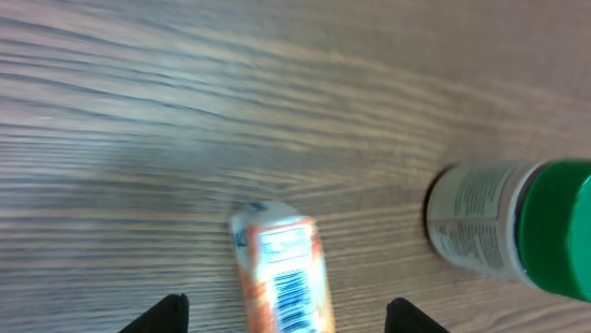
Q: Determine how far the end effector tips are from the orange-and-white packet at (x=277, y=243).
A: Approximately 0.035 m.
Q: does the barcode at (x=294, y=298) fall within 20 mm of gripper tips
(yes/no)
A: No.
